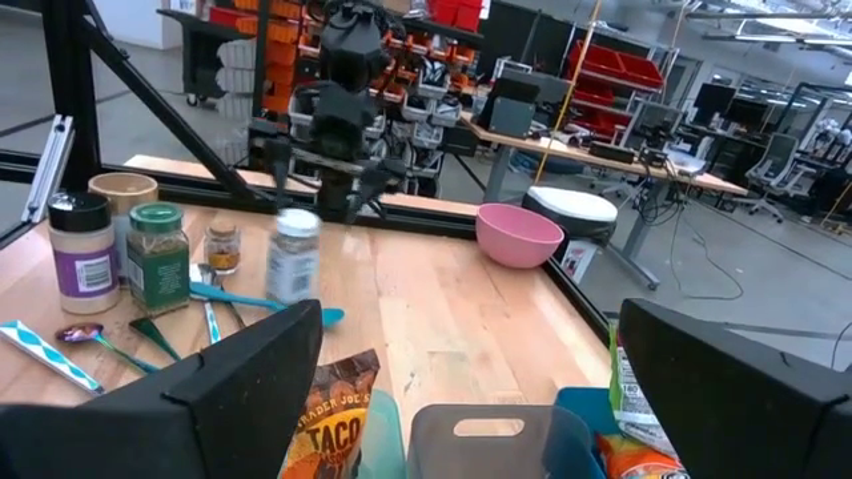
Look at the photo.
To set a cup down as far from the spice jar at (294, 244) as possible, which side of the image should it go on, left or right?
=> right
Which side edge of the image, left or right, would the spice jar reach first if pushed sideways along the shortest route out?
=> left
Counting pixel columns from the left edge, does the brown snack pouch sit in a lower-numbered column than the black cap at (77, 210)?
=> no
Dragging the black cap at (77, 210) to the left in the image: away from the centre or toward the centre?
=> away from the centre
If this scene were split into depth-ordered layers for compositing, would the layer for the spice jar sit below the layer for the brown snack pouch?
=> yes
